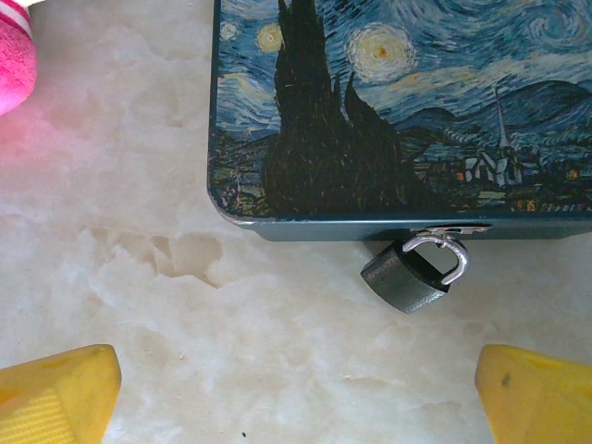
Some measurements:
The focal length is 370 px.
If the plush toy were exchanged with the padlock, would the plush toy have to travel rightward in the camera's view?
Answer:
Yes.
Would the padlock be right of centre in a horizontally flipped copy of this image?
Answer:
No.
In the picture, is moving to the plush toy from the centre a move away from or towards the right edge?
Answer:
Away from.
